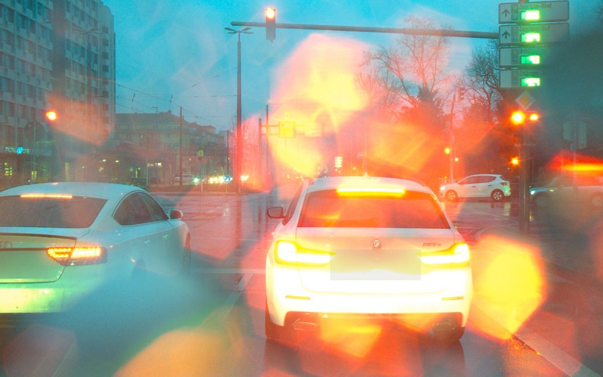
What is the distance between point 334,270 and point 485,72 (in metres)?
12.8

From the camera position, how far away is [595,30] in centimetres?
1532

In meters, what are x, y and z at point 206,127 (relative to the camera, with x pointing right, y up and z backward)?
(-6.85, 4.22, -44.62)

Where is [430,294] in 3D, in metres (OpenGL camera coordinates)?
(1.02, -0.80, -4.83)

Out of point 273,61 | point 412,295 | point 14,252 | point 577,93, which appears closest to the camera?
point 412,295

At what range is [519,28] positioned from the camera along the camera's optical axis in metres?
15.9

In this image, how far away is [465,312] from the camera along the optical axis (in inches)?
188

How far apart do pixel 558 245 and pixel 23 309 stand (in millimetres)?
11099

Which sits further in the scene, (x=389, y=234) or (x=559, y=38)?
(x=559, y=38)

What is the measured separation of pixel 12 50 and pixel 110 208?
82.8m

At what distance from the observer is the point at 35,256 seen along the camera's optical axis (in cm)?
515

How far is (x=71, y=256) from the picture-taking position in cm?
518

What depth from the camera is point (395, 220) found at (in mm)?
4882

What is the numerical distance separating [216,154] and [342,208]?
4489cm

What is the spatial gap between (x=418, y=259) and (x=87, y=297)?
274cm

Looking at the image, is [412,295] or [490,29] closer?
[412,295]

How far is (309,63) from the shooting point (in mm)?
68260

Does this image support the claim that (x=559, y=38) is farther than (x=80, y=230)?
Yes

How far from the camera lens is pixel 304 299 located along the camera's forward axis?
458 centimetres

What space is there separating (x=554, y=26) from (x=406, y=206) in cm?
1304

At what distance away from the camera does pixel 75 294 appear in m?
5.12

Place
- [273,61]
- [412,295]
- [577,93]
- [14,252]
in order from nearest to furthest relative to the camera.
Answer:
[412,295] → [14,252] → [577,93] → [273,61]

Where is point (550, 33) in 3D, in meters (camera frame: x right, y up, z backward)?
(6.58, 3.91, -15.79)
